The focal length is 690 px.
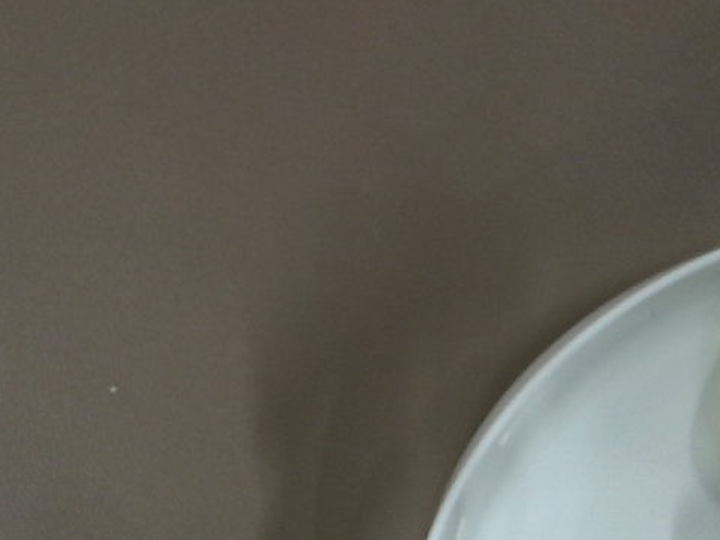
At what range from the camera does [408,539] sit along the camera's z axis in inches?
6.45

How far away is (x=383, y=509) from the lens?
16.2cm

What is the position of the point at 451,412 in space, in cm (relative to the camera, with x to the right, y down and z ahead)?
(2.1, 3.3, 15.8)

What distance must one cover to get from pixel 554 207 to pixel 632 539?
8.4cm

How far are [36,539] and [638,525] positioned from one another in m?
0.141

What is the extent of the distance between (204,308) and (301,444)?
3.8 cm

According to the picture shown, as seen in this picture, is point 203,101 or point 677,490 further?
point 677,490

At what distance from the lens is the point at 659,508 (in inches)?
6.45

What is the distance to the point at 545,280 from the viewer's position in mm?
154

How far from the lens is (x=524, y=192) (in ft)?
0.492

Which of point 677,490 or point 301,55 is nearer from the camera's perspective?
point 301,55

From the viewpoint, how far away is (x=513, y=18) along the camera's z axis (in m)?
0.143

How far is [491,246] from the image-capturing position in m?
0.152

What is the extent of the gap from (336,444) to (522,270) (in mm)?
58

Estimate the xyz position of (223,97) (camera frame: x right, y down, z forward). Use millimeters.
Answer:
(-27, -35, 141)

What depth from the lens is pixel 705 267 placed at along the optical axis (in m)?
0.150

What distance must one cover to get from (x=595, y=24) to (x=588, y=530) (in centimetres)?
11.5

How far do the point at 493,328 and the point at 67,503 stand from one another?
0.103 meters

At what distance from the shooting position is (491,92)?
145mm

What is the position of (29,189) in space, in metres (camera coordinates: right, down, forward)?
(-0.066, -0.016, 0.141)
